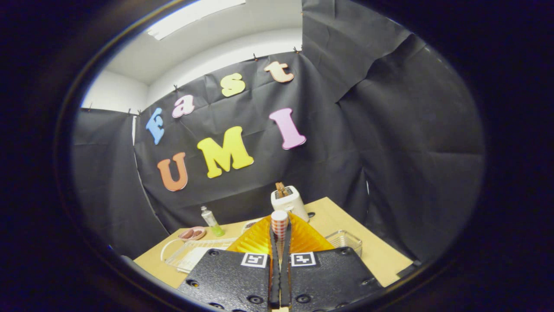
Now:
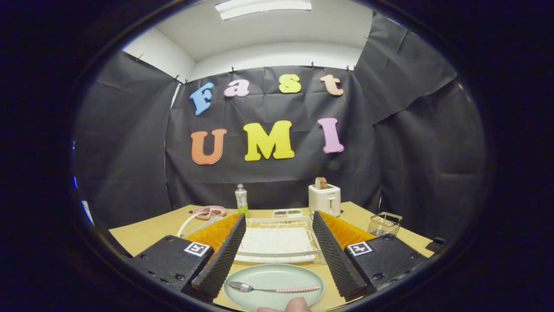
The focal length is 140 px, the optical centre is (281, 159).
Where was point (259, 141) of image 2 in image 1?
[215, 156]
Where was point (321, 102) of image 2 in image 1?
[270, 94]
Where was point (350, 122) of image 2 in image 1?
[309, 107]
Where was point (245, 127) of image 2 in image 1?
[198, 145]
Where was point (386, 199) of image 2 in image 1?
[372, 182]
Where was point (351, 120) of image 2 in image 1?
[309, 104]
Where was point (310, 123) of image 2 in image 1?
[262, 121]
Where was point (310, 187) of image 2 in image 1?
[273, 194]
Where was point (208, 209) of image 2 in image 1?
[192, 231]
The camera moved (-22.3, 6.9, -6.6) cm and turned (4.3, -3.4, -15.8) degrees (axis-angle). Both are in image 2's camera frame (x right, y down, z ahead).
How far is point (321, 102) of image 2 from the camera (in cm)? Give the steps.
Match in image 1: (270, 94)
Lens distortion: too large to triangulate
Depth ≈ 103.6 cm
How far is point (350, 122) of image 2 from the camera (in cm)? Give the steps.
Match in image 1: (309, 107)
Lens distortion: too large to triangulate
Depth ≈ 101.3 cm
